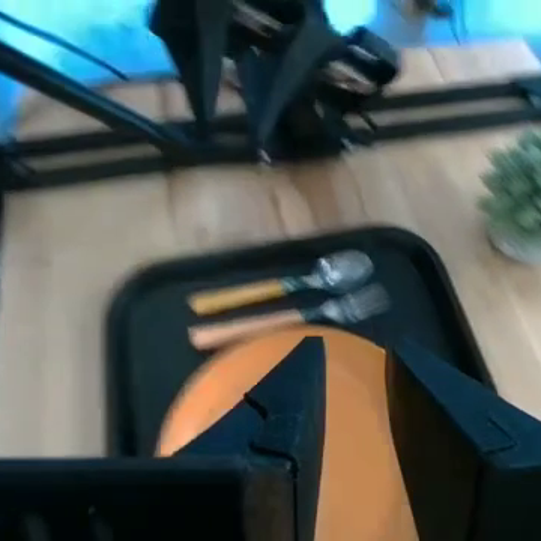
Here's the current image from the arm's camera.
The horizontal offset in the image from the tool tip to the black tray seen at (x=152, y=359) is 17.2 cm to the left.
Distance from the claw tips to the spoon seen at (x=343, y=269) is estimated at 42.8 cm.
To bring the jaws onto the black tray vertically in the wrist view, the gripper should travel 19.5 cm down.
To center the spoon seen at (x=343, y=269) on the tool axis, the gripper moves 2.0 cm to the right and 13.1 cm down.
